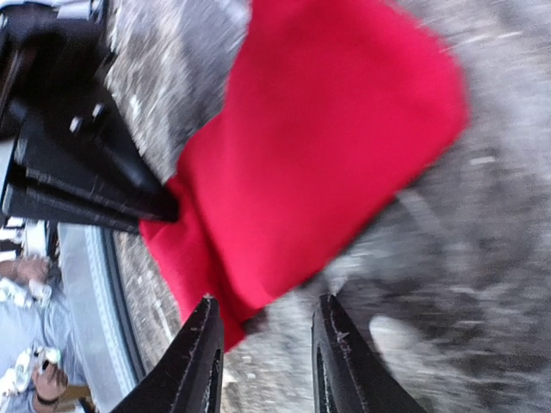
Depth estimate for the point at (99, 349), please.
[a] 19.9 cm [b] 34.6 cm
[b]
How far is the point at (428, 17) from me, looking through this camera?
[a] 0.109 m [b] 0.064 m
[b]
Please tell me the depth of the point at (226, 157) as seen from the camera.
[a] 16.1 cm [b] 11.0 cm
[b]
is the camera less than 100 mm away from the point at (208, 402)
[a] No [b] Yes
[b]
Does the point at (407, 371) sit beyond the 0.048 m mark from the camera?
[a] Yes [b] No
[a]
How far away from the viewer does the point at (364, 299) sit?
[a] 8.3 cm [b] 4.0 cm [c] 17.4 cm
[a]
